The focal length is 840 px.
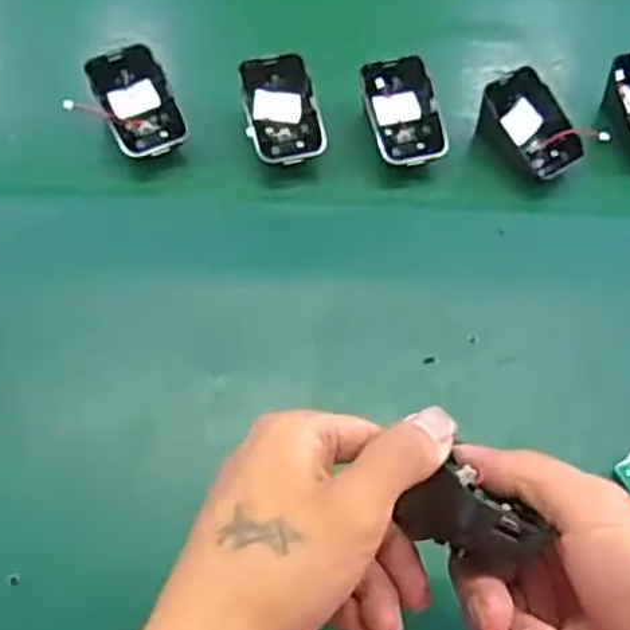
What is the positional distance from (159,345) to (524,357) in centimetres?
20.2

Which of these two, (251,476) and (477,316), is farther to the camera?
(477,316)

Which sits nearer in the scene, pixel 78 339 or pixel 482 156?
pixel 78 339

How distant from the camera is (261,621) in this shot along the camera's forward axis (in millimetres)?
246

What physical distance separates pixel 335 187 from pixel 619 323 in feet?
0.63

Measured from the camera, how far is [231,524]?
0.27m

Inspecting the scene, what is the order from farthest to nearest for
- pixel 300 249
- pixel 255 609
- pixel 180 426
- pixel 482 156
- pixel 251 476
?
1. pixel 482 156
2. pixel 300 249
3. pixel 180 426
4. pixel 251 476
5. pixel 255 609

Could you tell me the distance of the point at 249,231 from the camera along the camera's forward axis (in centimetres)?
50.5

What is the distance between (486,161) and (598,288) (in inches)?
4.65

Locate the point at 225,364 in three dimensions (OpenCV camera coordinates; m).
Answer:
(-0.049, 0.027, 0.457)

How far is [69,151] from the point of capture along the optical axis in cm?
53.6

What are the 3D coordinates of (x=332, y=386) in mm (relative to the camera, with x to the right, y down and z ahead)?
(10, 38, 450)

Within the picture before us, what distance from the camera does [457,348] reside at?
1.528ft

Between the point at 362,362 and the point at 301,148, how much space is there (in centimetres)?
15.0

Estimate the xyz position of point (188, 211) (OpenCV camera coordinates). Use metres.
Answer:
(-0.076, -0.063, 0.513)

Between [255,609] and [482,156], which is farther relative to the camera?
[482,156]

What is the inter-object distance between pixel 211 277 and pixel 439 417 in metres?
0.22

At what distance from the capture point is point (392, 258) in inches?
19.55

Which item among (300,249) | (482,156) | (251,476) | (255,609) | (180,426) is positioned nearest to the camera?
(255,609)

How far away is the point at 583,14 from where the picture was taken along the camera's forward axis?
2.831ft

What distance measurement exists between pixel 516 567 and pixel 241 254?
0.822ft

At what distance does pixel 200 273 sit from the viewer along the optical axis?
0.49 m

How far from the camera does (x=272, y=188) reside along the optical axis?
0.53 meters
